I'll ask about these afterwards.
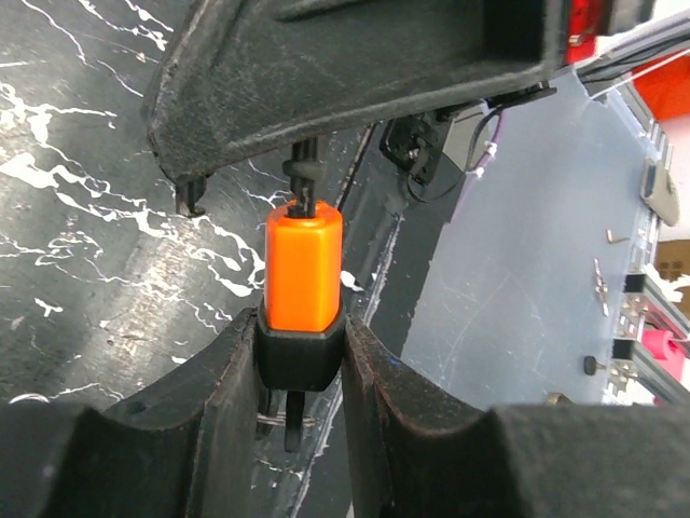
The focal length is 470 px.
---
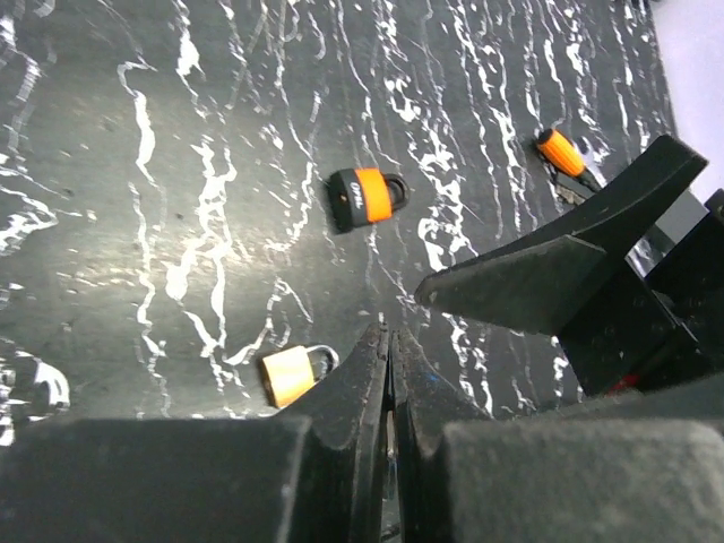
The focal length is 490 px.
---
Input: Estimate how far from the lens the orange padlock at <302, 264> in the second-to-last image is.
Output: 10.9 cm.
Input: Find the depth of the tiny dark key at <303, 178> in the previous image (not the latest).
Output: 10.3 cm.
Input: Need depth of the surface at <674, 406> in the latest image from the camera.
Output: 12.7 cm.
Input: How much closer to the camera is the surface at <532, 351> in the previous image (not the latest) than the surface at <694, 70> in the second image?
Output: 14.0 cm.
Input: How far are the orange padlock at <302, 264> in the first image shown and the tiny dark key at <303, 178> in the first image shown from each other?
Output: 2.0 cm.
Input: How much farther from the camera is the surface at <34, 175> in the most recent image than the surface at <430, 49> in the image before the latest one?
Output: 20.5 cm.
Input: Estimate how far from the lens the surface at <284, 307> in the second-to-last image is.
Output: 11.1 cm.
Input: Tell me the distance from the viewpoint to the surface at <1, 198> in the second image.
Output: 29.0 cm.
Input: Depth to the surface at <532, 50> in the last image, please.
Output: 56.2 cm.
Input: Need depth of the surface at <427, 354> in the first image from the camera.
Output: 47.0 cm.
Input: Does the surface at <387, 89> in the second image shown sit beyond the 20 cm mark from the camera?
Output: Yes.
